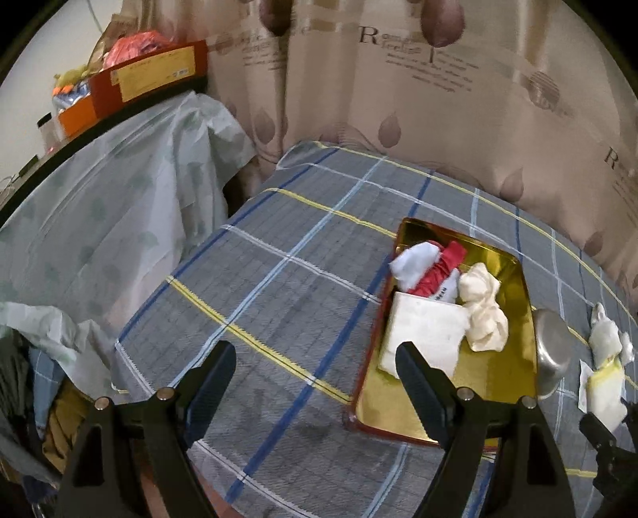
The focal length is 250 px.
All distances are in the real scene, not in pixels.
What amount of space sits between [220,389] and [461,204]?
1.501ft

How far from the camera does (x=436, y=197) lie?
0.386 m

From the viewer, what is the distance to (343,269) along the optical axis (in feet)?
0.933

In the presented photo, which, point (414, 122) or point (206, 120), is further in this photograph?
point (206, 120)

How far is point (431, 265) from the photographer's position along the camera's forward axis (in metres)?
0.223

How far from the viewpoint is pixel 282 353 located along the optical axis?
0.718 ft

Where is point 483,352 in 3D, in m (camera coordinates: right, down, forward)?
(0.185, 0.086, 0.212)

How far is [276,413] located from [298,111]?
1.710ft

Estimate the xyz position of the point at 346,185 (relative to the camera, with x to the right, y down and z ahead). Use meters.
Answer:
(0.055, -0.153, 0.398)

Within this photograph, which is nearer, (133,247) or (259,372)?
(259,372)

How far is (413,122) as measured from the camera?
0.396 metres

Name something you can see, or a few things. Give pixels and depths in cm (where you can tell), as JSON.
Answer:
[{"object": "draped shelf", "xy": [104, 191]}, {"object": "folded white cloth", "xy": [427, 335], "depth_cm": 18.3}, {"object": "red cloth", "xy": [441, 271], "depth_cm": 22.6}, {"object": "steel bowl", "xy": [552, 351]}, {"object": "white sock", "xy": [413, 265], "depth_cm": 21.0}, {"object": "gold tray", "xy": [491, 387], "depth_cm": 18.7}]

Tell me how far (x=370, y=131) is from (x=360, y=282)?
15.16 inches

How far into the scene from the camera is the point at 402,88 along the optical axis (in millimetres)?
353

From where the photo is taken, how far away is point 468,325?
0.182 metres

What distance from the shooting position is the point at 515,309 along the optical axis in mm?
218
